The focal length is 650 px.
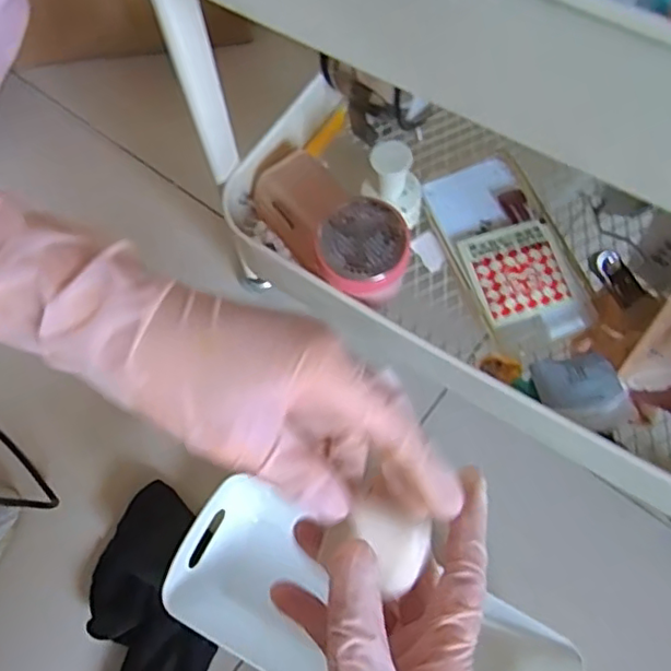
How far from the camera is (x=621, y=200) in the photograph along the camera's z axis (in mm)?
443

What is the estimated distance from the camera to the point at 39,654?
48.7 cm

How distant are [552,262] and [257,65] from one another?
465 millimetres

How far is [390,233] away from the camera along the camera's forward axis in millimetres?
372

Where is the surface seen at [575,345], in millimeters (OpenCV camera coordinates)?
(153, 7, 411)

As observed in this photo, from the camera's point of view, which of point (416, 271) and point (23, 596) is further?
point (23, 596)

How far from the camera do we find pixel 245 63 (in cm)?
73.4

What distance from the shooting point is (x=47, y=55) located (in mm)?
693

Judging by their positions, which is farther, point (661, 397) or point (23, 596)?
point (23, 596)

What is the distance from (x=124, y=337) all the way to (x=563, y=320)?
0.290 meters

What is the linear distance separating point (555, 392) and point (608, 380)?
3.3 centimetres

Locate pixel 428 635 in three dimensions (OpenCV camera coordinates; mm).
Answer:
(38, 122, 264)

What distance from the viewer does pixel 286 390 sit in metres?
0.236

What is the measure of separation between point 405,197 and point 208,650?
1.150 ft

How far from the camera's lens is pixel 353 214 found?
0.378 metres

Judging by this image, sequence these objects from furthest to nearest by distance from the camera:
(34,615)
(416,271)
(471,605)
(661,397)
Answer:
(34,615)
(416,271)
(661,397)
(471,605)

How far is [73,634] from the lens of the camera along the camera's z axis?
1.616 ft

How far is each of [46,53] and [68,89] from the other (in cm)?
4.5

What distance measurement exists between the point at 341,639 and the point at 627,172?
0.619 feet

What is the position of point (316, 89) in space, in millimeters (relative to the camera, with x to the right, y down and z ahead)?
(-13, -168, 441)

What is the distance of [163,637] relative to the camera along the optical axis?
0.467 meters

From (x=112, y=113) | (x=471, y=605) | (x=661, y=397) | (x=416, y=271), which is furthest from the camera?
(x=112, y=113)

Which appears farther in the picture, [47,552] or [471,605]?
[47,552]
